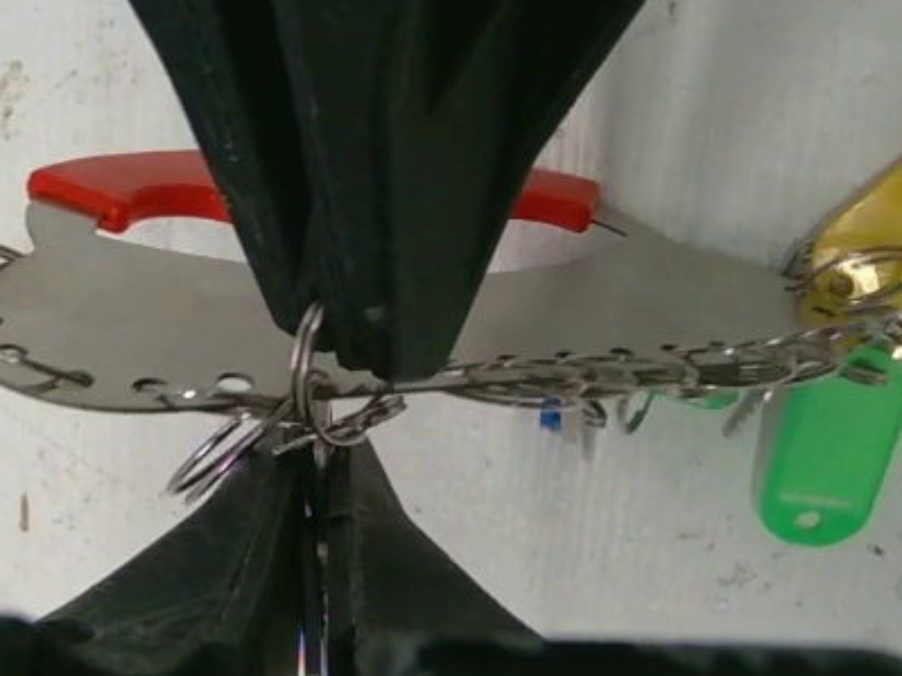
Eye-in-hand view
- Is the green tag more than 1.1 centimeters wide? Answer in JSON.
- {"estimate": true}
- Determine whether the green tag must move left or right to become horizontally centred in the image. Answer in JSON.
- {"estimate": "left"}
